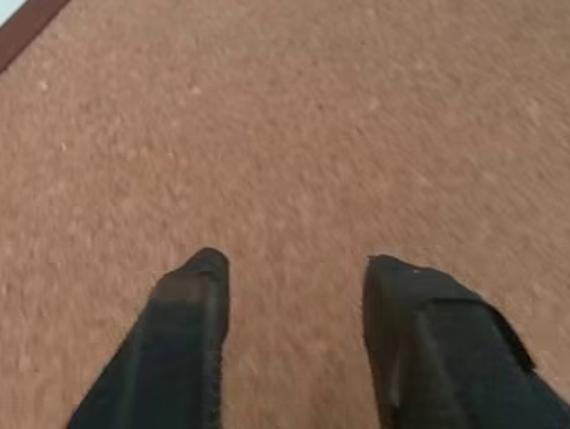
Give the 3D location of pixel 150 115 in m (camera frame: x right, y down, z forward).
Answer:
(-0.045, -0.033, 0.218)

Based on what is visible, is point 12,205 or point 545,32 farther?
point 545,32

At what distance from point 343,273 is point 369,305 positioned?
0.07 m

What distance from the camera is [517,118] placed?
204mm

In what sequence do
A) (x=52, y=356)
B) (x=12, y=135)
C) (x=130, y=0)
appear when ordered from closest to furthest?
1. (x=52, y=356)
2. (x=12, y=135)
3. (x=130, y=0)

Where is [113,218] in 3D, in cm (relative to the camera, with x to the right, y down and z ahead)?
(-5.0, 0.1, 19.0)

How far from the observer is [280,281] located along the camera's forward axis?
171 mm

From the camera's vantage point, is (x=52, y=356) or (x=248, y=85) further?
(x=248, y=85)

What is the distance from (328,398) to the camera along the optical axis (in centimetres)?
14.9

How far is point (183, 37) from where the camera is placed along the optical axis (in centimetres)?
24.7

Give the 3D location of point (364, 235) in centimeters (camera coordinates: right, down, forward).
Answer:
(2.1, 0.6, 17.9)

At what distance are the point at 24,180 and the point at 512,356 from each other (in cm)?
17.2

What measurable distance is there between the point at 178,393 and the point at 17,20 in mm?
241

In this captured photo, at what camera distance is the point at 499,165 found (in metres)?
0.19

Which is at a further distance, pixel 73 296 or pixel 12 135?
pixel 12 135

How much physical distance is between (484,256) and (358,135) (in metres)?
0.06

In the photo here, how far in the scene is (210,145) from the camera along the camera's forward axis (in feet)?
0.68

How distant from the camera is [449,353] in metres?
0.07

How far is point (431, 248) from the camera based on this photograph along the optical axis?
0.572 feet

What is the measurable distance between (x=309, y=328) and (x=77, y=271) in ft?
0.22

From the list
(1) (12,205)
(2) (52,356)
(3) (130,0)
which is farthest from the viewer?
(3) (130,0)

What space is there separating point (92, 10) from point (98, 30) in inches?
0.62

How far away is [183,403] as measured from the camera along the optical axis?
0.07 metres
